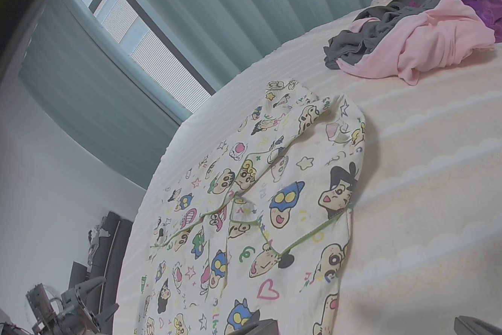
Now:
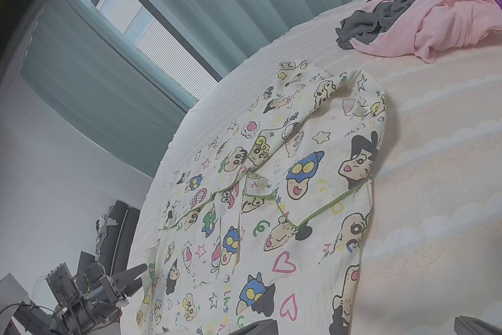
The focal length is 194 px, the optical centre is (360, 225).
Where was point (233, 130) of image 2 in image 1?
[223, 150]
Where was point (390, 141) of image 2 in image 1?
[370, 169]
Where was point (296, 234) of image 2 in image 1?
[279, 262]
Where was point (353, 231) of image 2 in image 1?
[331, 262]
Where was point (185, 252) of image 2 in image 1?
[176, 272]
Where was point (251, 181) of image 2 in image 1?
[237, 206]
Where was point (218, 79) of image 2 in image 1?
[211, 93]
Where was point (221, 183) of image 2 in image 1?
[209, 205]
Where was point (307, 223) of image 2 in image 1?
[289, 251]
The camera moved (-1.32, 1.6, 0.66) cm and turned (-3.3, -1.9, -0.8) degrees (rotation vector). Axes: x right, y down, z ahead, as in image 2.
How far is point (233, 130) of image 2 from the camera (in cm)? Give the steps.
Match in image 1: (223, 150)
Lens distortion: too large to triangulate
Depth ~ 35.4 cm
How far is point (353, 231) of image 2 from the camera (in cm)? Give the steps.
Match in image 1: (331, 262)
Lens distortion: small
Without the rotation = (331, 262) rotated by (3.3, 1.9, 0.8) degrees = (337, 250)
Shift in y = 250 - 231 = 19 px
Pixels from centre = 250 - 225 = 25 px
Depth = (focal length * move down - pixels from centre * move ahead) / shift = (194 * 1.6 - 25 * 0.66) / 19 = (310.4 - 16.5) / 19 = 293.9 / 19 = 15.5 cm
